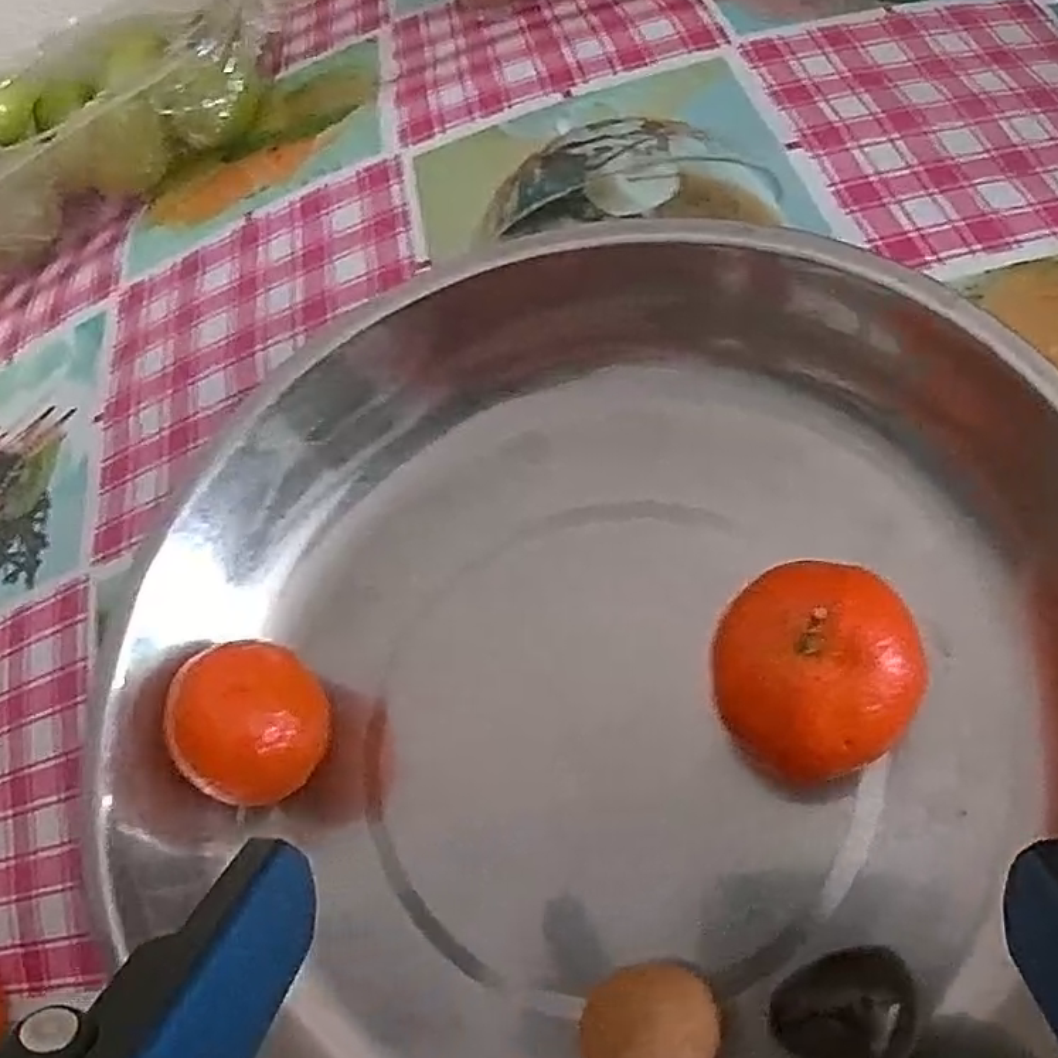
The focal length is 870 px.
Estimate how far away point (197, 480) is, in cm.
19.0
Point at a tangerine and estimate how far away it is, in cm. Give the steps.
Location: (817, 656)
Endpoints: (731, 732), (903, 603)
Size in the image = √((903 − 731)² + (732 − 603)²) = 215 px
Actual size ≈ 3.9 cm
Distance = focal length × actual size / size in the image = 870 × 3.9 / 215 = 15.8 cm
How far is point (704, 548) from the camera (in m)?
0.197
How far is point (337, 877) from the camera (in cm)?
18.1
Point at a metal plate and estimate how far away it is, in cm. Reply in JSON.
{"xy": [503, 496], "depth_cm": 21.0}
